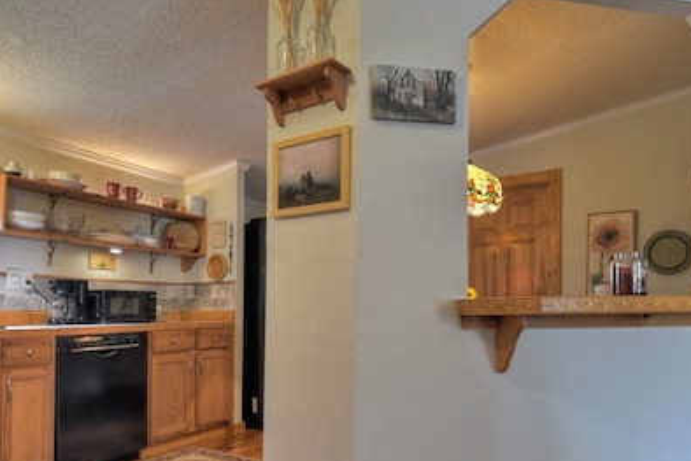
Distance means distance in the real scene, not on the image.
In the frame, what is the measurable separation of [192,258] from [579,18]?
3.32 metres

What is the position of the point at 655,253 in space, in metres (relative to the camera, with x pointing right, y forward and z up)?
(1.92, 3.05, -0.16)

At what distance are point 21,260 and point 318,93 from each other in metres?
2.81

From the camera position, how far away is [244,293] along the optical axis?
4.19 meters

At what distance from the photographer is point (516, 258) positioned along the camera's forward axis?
12.1 ft

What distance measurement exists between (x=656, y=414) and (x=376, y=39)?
1.46 meters

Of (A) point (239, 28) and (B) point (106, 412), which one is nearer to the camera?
(A) point (239, 28)

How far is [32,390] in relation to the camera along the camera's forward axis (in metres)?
2.58

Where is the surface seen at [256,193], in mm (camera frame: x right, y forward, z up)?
(-919, 5044, 353)

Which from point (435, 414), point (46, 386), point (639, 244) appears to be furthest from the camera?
point (639, 244)

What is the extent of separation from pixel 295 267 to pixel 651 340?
1167mm

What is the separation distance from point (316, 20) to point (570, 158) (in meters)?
2.59

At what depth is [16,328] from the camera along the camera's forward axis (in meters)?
2.60

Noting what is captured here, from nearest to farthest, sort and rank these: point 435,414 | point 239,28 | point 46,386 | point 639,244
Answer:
1. point 435,414
2. point 239,28
3. point 46,386
4. point 639,244

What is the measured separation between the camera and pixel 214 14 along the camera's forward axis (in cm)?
214

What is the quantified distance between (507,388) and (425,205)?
0.61 metres

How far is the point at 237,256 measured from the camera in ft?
13.5

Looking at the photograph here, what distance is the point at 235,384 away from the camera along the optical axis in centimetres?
392

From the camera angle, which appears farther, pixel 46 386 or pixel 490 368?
pixel 46 386

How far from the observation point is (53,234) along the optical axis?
10.6 ft

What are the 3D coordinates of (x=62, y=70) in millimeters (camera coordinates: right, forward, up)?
(-1449, 2549, 798)

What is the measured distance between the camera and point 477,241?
3.89 m

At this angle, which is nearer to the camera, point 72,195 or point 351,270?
point 351,270
